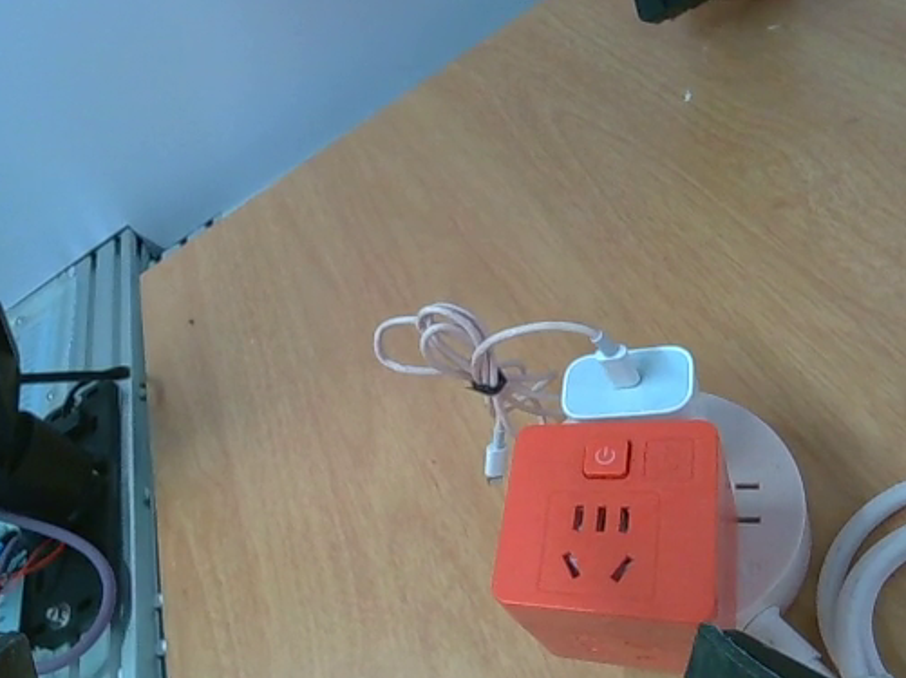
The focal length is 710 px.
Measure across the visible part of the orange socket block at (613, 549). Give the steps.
True size ≈ 7.5 cm
Edge pixels: (613, 422), (613, 662)
Size in the image = 662 - 422 = 240 px
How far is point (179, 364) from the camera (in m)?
0.513
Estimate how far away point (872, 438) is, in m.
0.258
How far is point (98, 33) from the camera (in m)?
0.556
